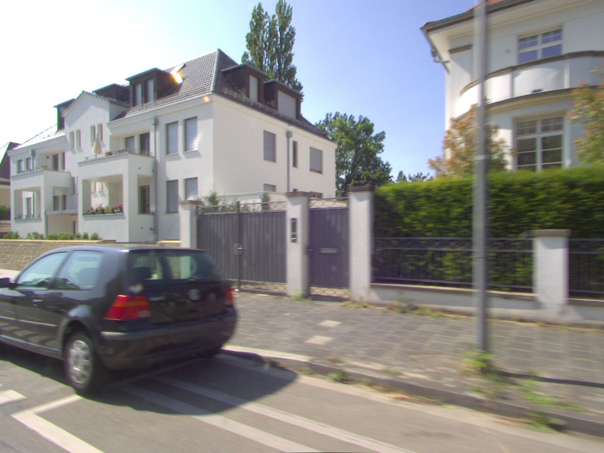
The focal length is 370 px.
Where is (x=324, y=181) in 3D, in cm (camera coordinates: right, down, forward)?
(162, -313, 2679)

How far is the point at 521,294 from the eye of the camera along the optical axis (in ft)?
19.0

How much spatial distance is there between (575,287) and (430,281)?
2202 mm

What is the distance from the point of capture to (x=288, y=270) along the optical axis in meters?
8.25

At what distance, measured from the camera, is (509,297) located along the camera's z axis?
5.74 metres

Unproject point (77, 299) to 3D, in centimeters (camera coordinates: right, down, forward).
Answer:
(-230, 72, 392)

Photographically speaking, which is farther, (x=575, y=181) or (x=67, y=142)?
(x=67, y=142)

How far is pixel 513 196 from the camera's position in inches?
236

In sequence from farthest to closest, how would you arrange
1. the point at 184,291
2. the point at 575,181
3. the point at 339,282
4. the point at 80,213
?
the point at 80,213
the point at 339,282
the point at 575,181
the point at 184,291

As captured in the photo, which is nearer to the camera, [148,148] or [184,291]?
[184,291]

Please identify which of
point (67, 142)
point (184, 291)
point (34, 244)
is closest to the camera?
point (184, 291)

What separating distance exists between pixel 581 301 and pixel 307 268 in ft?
16.4

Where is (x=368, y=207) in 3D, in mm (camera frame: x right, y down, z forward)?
(1315, -366, 7206)

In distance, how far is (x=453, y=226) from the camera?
6.48m

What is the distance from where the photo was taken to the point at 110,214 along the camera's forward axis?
20668 mm

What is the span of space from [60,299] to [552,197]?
22.0 ft

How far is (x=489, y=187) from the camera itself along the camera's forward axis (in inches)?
150

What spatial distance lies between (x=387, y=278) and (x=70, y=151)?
26701 mm

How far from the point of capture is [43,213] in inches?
991

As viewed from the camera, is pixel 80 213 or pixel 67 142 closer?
pixel 80 213

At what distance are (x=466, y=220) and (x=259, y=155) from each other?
15941mm

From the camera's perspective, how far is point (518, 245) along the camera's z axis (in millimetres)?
5863

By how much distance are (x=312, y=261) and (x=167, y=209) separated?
14.6 meters
